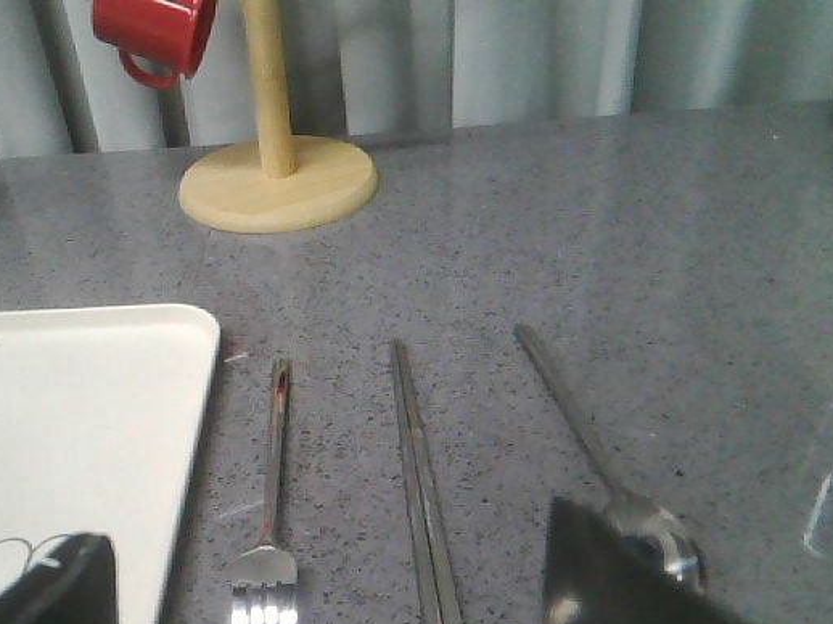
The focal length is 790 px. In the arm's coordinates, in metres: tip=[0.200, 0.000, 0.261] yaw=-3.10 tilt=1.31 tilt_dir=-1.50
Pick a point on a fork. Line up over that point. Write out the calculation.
Fork: at (262, 574)
Going straight down, the gripper lands: below the image
Offset right in the image ≈ -0.043 m
Offset up in the image ≈ 0.122 m
Image right, in the arm's axes = (cos(yaw), sin(yaw)) = (cos(-3.10), sin(-3.10)) = (-0.999, -0.042)
Image up, in the arm's axes = (-sin(yaw), cos(yaw)) = (0.042, -0.999)
Move = offset right · image right + offset up · image up = -0.043 · (-0.999, -0.042) + 0.122 · (0.042, -0.999) = (0.048, -0.120) m
Goal = tip + move = (0.200, 0.000) + (0.048, -0.120) = (0.248, -0.120) m
Length of the move = √(0.048² + (-0.120)²) = 0.129 m
Lined up already (within 0.02 m)? 0.129 ≥ 0.02, so no
